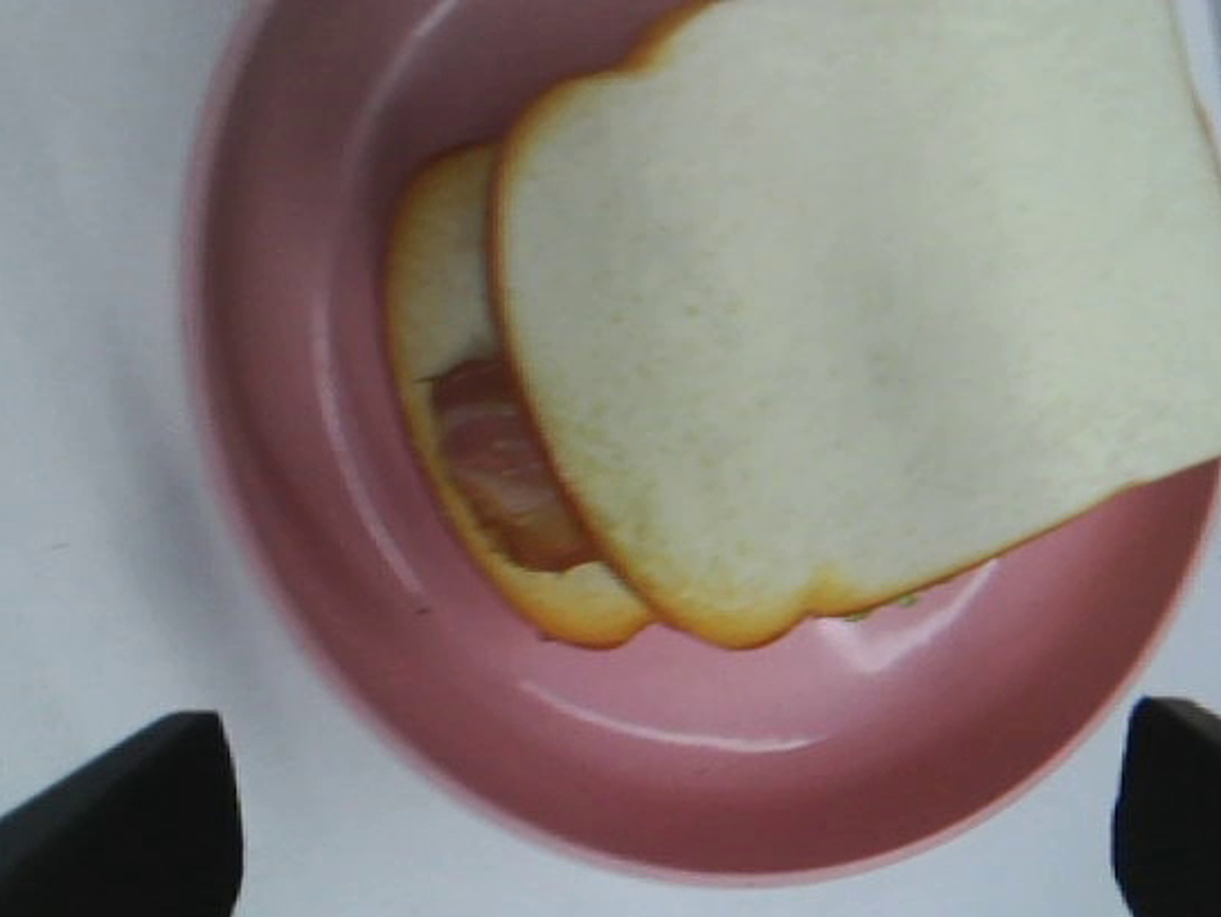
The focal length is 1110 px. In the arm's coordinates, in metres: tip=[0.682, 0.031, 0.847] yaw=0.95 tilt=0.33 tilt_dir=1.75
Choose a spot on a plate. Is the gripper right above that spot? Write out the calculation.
Plate: at (834, 749)
Going straight down, the gripper lands at: (555, 594)
Offset right in the picture ≈ 0.065 m
Offset up in the picture ≈ -0.042 m
Picture right, in the arm's axes = (cos(yaw), sin(yaw)) = (cos(0.95), sin(0.95)) = (0.582, 0.813)
Picture up, in the arm's axes = (-sin(yaw), cos(yaw)) = (-0.813, 0.582)
Move = offset right · picture right + offset up · picture up = 0.065 · (0.582, 0.813) + (-0.042) · (-0.813, 0.582) = (0.072, 0.028) m
Target = tip + move = (0.682, 0.031) + (0.072, 0.028) = (0.754, 0.059) m
Distance to move = √(0.072² + 0.028²) = 0.077 m
Lined up (within 0.02 m)? 0.077 ≥ 0.02, so no
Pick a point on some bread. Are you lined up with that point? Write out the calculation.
Bread: at (870, 282)
Going straight down, the gripper lands at: (555, 594)
Offset right in the picture ≈ 0.049 m
Offset up in the picture ≈ 0.058 m
Picture right, in the arm's axes = (cos(yaw), sin(yaw)) = (cos(0.95), sin(0.95)) = (0.582, 0.813)
Picture up, in the arm's axes = (-sin(yaw), cos(yaw)) = (-0.813, 0.582)
Move = offset right · picture right + offset up · picture up = 0.049 · (0.582, 0.813) + 0.058 · (-0.813, 0.582) = (-0.019, 0.074) m
Target = tip + move = (0.682, 0.031) + (-0.019, 0.074) = (0.663, 0.105) m
Distance to move = √((-0.019)² + 0.074²) = 0.076 m
Lined up (within 0.02 m)? 0.076 ≥ 0.02, so no
